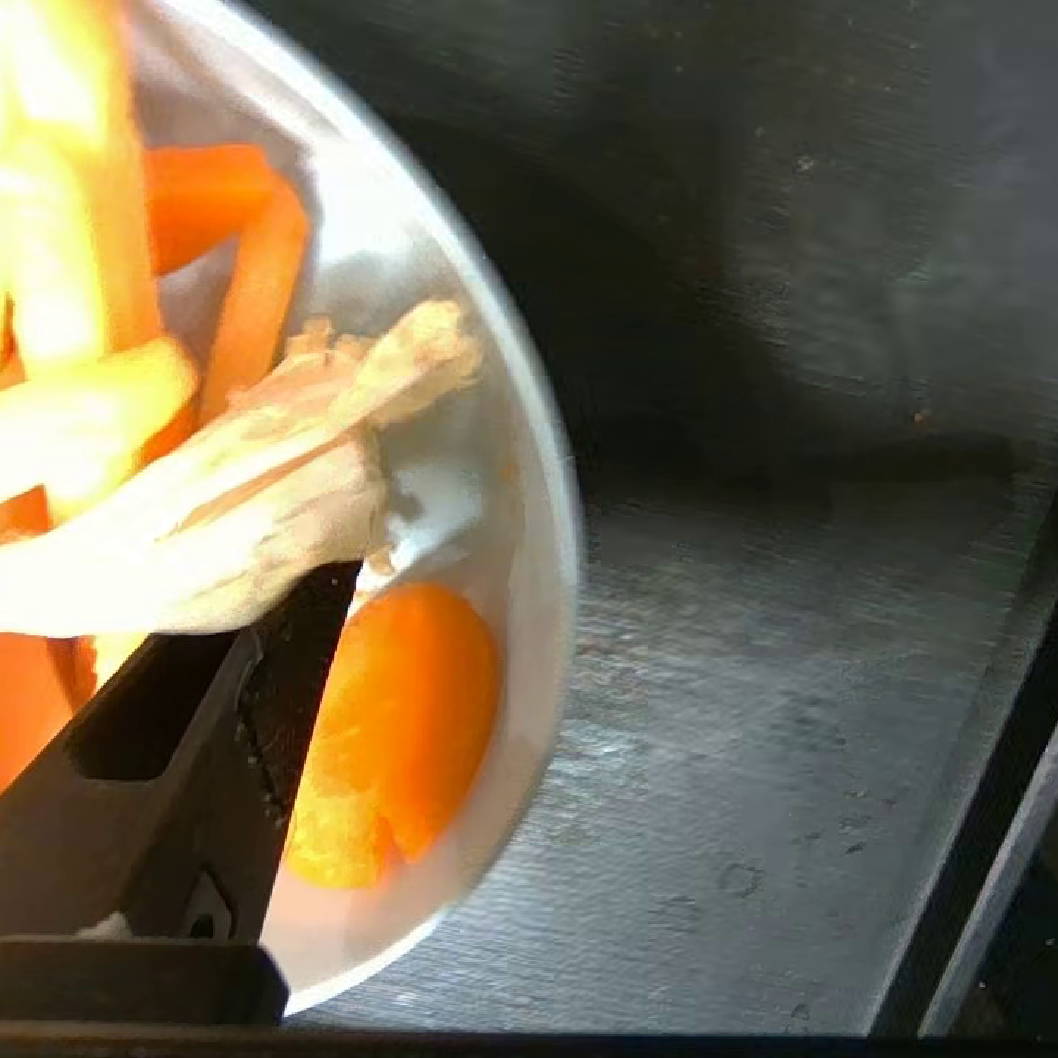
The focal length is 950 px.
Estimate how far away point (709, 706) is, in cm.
14.4
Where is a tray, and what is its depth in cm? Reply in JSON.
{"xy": [808, 707], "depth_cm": 14.5}
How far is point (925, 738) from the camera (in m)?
0.147
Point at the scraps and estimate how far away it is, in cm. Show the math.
Location: (398, 722)
Endpoints: (360, 888), (441, 589)
Size in the image = √((441 − 360)² + (888 − 589)²) = 310 px
Actual size ≈ 3.8 cm
Distance = focal length × actual size ÷ size in the image = 950 × 3.8 ÷ 310 = 11.6 cm
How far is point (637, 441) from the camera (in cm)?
13.3
